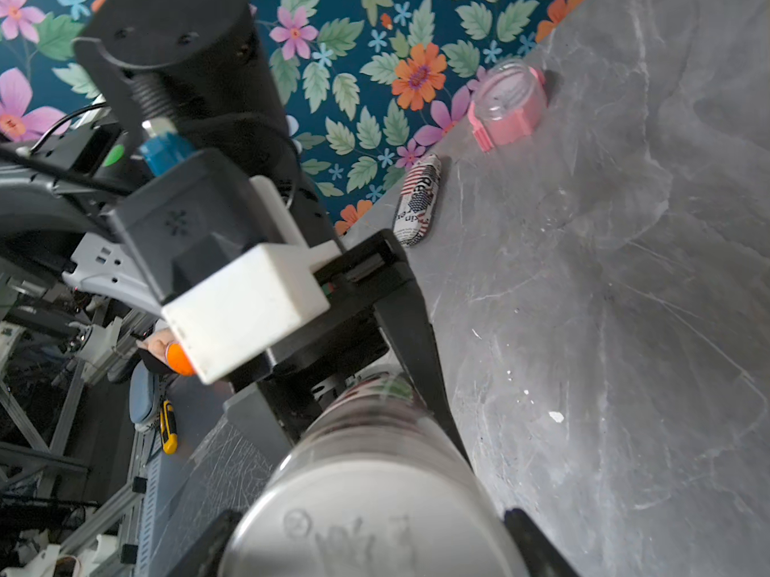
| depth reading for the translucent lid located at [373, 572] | 7 cm |
